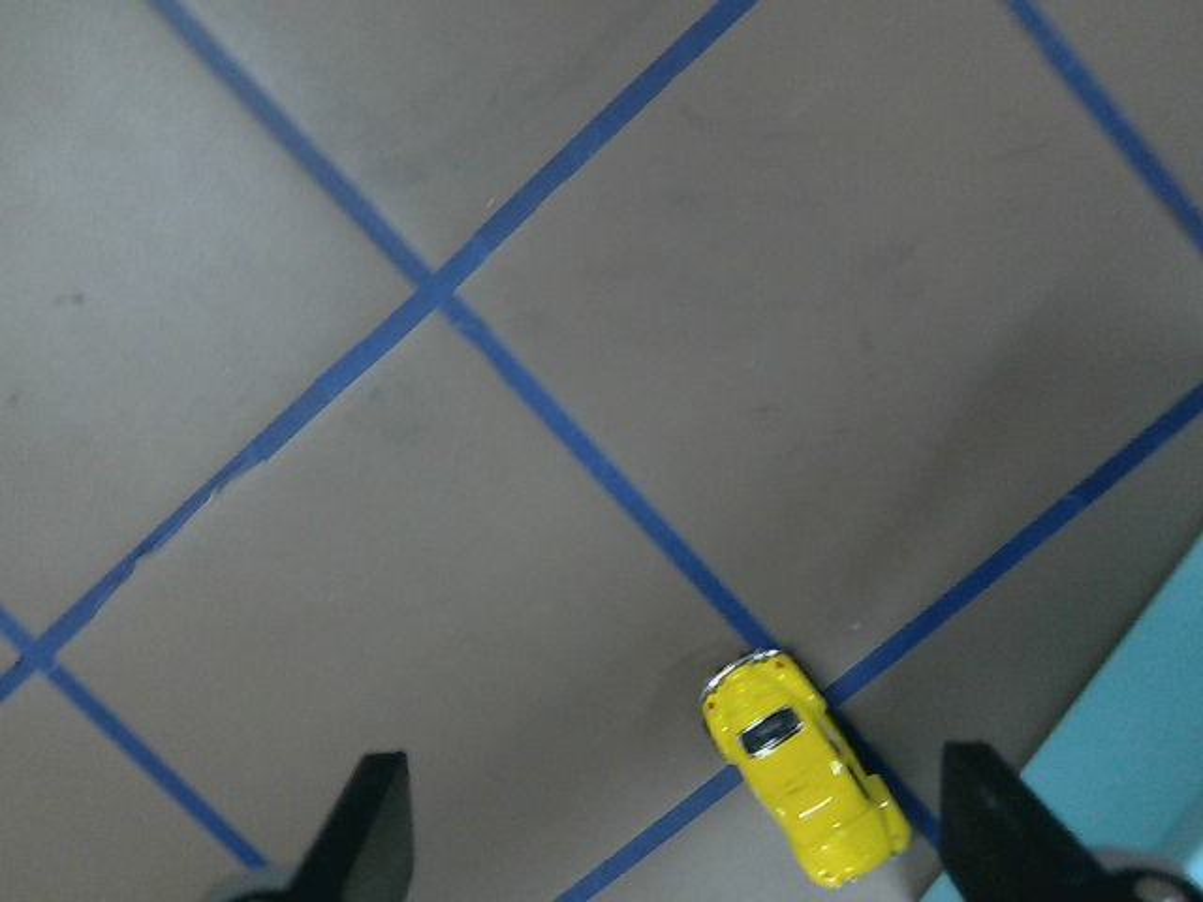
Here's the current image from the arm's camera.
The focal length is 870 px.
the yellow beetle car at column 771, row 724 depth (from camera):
36 cm
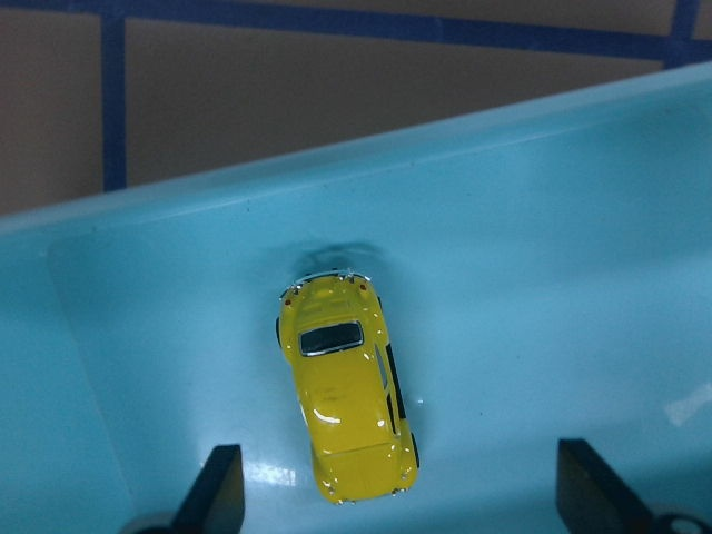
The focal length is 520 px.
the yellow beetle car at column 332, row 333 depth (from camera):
19 cm
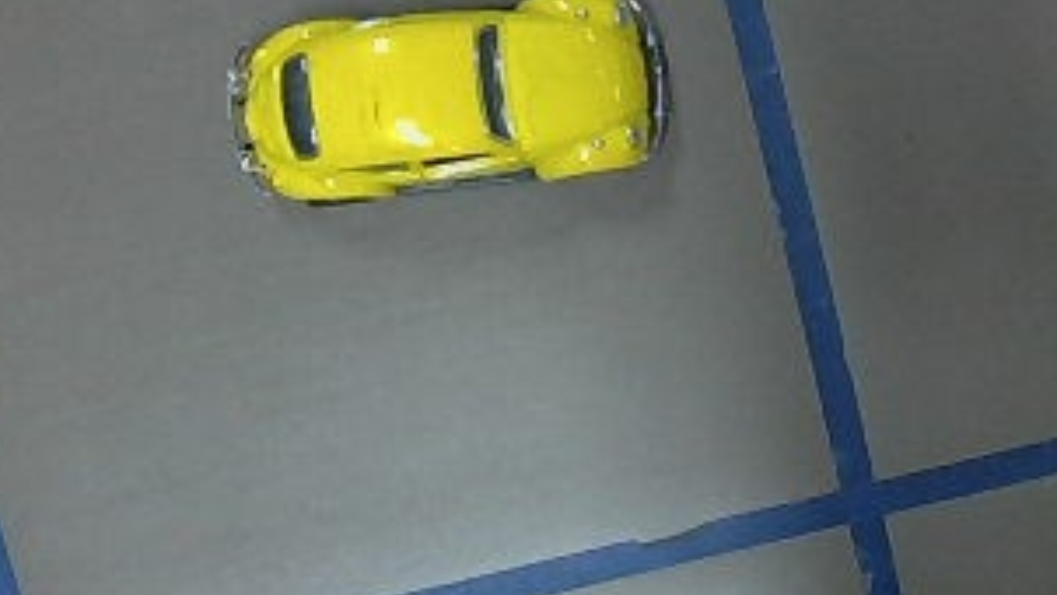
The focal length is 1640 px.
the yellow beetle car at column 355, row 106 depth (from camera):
38 cm
